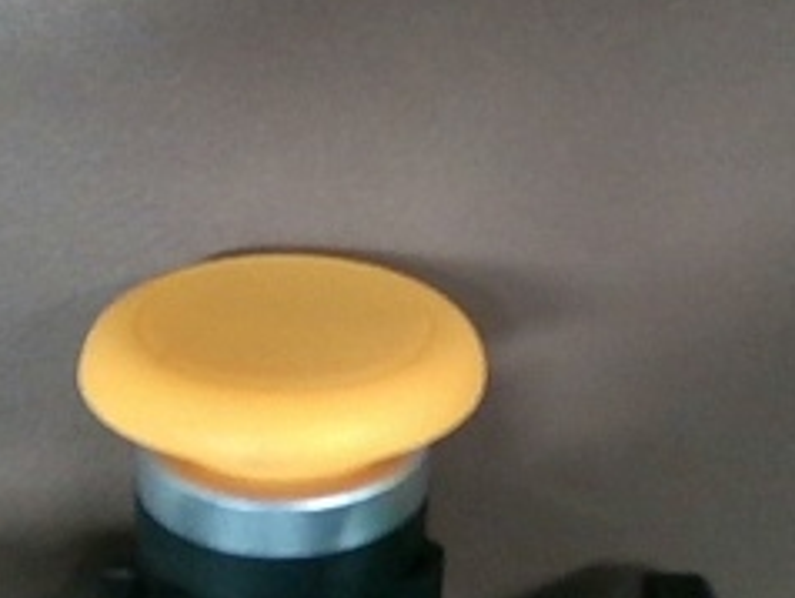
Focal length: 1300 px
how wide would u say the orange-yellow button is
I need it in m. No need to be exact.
Best guess: 0.04 m.
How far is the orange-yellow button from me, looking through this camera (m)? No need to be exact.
0.12 m.
